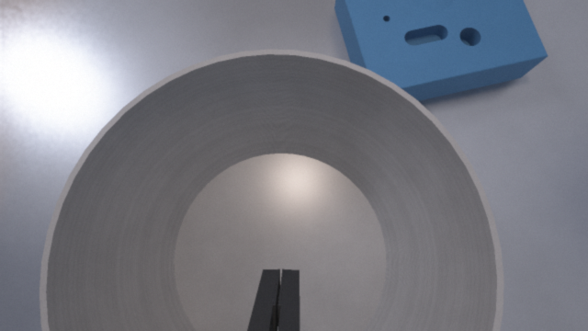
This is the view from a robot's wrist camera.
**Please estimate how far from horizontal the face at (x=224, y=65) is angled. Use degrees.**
84°.

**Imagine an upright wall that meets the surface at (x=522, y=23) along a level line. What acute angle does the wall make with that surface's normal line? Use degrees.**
0°.

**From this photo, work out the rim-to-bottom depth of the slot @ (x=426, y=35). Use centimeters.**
1.2 cm.

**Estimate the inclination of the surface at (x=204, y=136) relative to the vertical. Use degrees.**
20°.

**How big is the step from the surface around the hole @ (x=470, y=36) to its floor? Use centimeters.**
1.5 cm.

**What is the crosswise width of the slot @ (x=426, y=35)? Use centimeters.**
1.2 cm.

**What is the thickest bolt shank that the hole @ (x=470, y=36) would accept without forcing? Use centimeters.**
1.5 cm.

